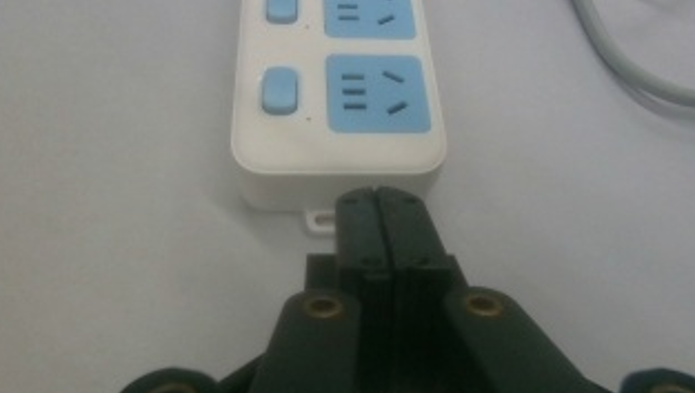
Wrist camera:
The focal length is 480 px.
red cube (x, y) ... No red cube in this image
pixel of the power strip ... (x=340, y=96)
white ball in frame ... No
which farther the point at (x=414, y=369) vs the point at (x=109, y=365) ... The point at (x=109, y=365)
